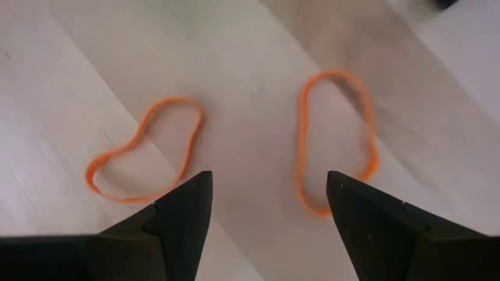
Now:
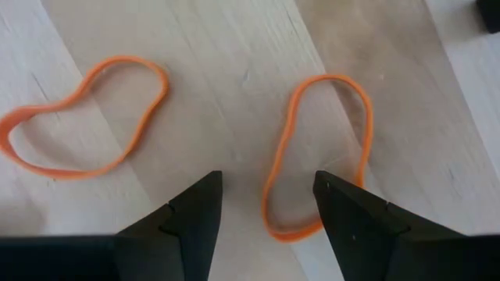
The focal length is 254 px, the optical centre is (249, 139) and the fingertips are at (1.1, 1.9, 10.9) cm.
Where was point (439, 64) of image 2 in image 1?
[412, 43]
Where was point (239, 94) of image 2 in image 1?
[258, 106]
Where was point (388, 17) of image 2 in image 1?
[358, 14]
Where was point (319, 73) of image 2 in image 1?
[315, 73]
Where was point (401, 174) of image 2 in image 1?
[411, 139]
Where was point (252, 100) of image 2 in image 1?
[268, 108]
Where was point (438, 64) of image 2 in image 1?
[411, 43]
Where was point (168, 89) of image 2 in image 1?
[203, 116]
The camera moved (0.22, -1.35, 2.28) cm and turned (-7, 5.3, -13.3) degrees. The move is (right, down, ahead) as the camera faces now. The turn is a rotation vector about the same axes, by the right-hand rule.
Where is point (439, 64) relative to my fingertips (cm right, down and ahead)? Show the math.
In image 1: (412, 43)
Lens distortion: small
With the camera's turn undone = (412, 43) rotated by (7, -5.3, 13.3) degrees = (408, 51)
Disparity in x = 408 - 439 = -31 px
Pixels from centre = 408 - 249 = 159 px
Depth = (focal length * move right - pixels from centre * move ahead) / disparity = (254 * 0.22 - 159 * 2.28) / (-31) = (55.88 - 362.52) / (-31) = -306.64 / (-31) = 9.9 cm
Right of the camera = (x - centre x) * depth / focal length = (439 - 249) * 9.9 / 254 = 7.4 cm
Down from the camera = (y - centre y) * depth / focal length = (64 - 139) * 9.9 / 254 = -2.9 cm
From the fingertips = (right, down, depth) - fingertips = (7.4, -2.9, 9.9) - (1.1, 1.9, 10.9) = (6.3, -4.8, -1.0) cm
Would the fingertips close on that exact spot? no
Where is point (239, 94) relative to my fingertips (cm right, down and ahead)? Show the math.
In image 1: (258, 106)
Lens distortion: small
With the camera's turn undone = (258, 106) rotated by (7, -5.3, 13.3) degrees = (246, 74)
Disparity in y = 74 - 94 = -20 px
Pixels from centre = 74 - 139 = -65 px
Depth = (focal length * move down - pixels from centre * move ahead) / disparity = (254 * (-1.35) - (-65) * 2.28) / (-20) = (-342.9 - (-148.2)) / (-20) = -194.7 / (-20) = 9.7 cm
Right of the camera = (x - centre x) * depth / focal length = (239 - 249) * 9.7 / 254 = -0.4 cm
Down from the camera = (y - centre y) * depth / focal length = (94 - 139) * 9.7 / 254 = -1.7 cm
From the fingertips = (right, down, depth) - fingertips = (-0.4, -1.7, 9.7) - (1.1, 1.9, 10.9) = (-1.5, -3.6, -1.2) cm
Would the fingertips close on that exact spot? no
